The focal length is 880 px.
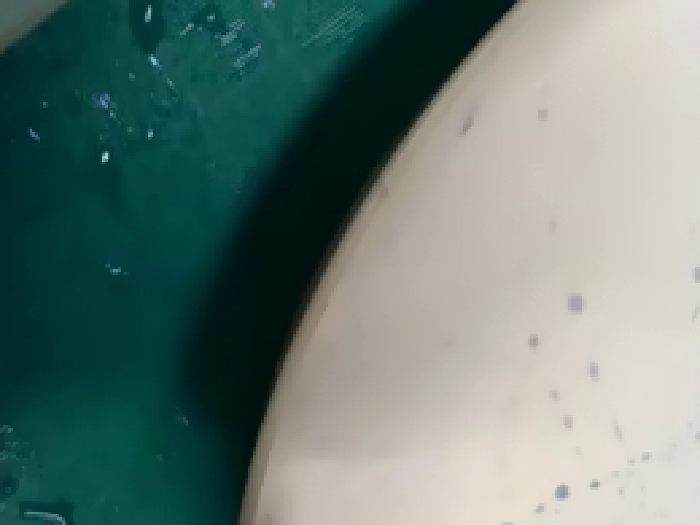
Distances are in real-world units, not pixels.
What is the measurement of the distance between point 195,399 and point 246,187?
2.8 centimetres

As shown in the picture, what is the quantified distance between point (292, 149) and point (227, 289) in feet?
0.062

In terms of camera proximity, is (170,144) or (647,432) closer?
(170,144)

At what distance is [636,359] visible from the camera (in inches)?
5.16

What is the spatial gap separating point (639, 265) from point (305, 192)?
0.157 ft

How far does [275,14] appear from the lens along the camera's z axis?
0.104 metres

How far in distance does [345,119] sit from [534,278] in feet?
0.108

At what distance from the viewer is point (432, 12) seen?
0.366ft

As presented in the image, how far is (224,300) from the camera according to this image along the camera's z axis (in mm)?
109

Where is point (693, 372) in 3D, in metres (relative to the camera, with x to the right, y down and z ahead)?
(0.048, 0.016, 0.136)

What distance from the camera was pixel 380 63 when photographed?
0.110 metres

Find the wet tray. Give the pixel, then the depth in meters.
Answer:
(92, 308), 0.102 meters

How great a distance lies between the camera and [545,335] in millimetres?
124

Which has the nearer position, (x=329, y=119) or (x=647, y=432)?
(x=329, y=119)

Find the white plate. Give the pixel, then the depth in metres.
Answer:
[658,335], 0.131 metres

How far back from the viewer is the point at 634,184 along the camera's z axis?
0.405 ft

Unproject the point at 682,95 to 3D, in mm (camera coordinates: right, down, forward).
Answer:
(41, -21, 123)

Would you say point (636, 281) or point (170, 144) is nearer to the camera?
point (170, 144)

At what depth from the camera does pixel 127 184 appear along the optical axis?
101 millimetres
